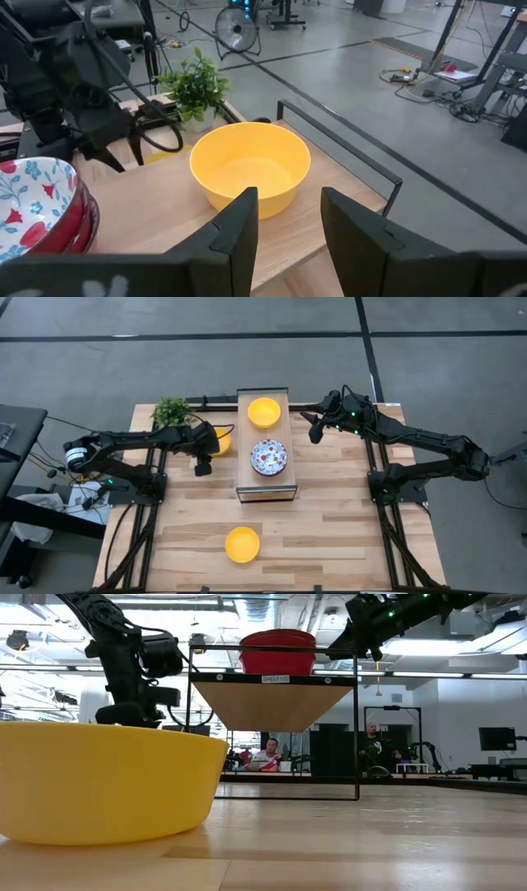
In the camera picture, the vertical way to aim at the floral bowl at (37,206) is down.
Relative to the jaws, the side-to-side position of the floral bowl at (37,206) is 0.191 m to the left.
From where the picture was taken, the floral bowl at (37,206) is about 0.210 m away.
